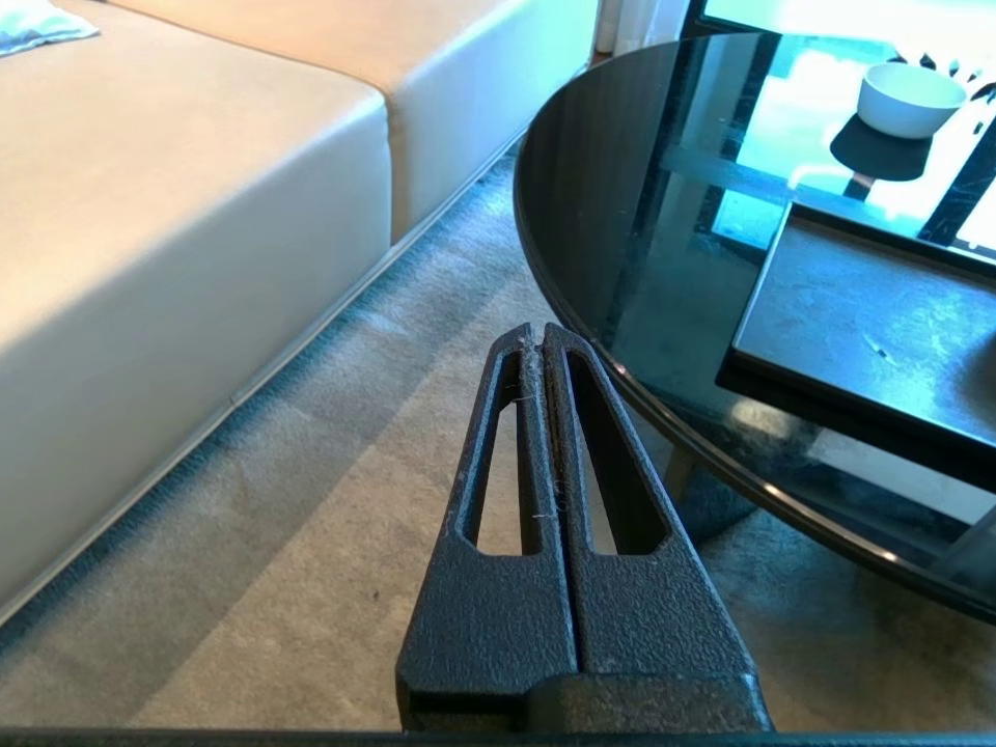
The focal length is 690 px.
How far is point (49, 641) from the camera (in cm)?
81.0
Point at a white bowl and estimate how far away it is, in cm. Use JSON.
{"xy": [911, 97], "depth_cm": 84.2}
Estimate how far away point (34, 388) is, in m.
0.593
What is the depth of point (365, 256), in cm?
107.0
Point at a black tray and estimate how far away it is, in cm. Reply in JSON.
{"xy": [875, 349], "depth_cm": 55.2}
